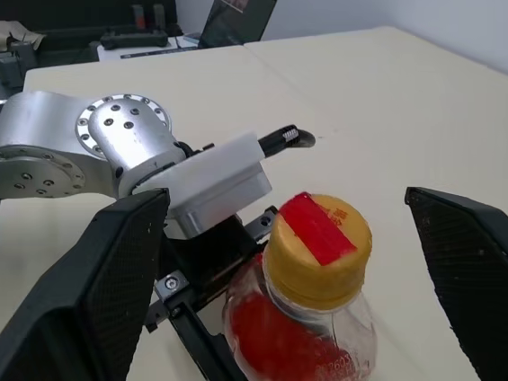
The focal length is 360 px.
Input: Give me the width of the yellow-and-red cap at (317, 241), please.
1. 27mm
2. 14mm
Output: 1
